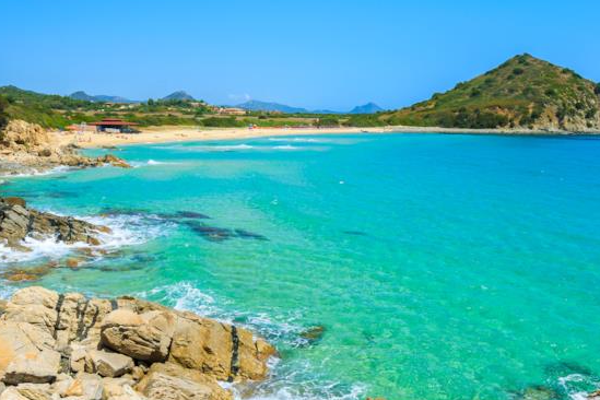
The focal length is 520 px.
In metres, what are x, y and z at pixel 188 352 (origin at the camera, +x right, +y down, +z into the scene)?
(-2.94, 4.04, 13.69)

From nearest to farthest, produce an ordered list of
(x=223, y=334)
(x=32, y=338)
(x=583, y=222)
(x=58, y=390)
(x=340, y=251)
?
1. (x=58, y=390)
2. (x=32, y=338)
3. (x=223, y=334)
4. (x=340, y=251)
5. (x=583, y=222)

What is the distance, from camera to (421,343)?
1626cm

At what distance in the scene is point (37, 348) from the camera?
480 inches

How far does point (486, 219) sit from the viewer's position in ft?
115

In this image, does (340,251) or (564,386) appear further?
(340,251)

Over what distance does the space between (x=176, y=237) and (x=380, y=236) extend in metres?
11.5

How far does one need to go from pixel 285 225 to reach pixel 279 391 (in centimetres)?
1920

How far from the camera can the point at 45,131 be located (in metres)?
72.9

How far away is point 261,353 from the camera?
49.2 feet

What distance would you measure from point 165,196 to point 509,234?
2661cm

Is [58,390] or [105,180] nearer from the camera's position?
[58,390]

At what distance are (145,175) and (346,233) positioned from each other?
32413 millimetres

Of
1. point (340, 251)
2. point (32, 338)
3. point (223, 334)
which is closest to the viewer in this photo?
point (32, 338)

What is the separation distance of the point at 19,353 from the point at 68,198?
31.4m

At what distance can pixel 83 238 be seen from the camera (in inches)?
1059

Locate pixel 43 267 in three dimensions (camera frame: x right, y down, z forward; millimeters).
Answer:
(-10817, 2862, 22247)

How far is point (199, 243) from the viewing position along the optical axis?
27.5 m

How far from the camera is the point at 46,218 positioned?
27939mm

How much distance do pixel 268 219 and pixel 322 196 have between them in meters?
11.1

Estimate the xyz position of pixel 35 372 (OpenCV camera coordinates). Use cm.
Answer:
(-530, 346, 1049)

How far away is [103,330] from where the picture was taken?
13227 mm
